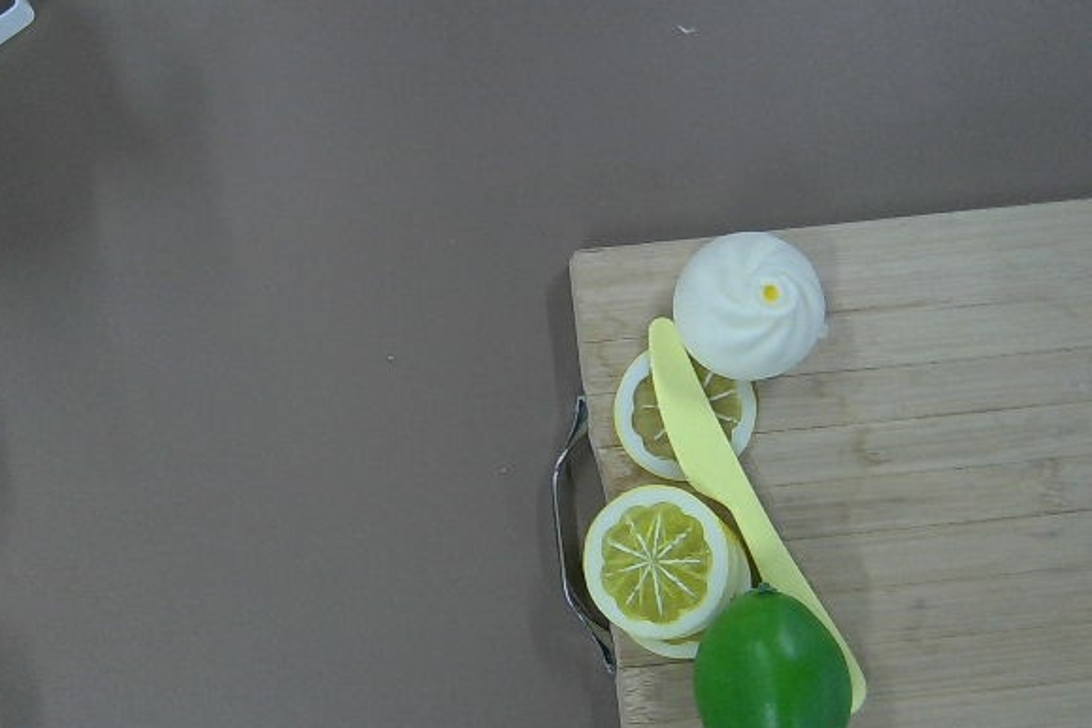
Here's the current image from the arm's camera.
### is the bun near (x=751, y=304) thinner than 1 inch across
Yes or no?
No.

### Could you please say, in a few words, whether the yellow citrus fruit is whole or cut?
Cut into round slices

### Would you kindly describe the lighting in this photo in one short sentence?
The lighting is soft and somewhat dim, with faint shadows.

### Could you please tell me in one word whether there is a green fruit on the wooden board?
Yes

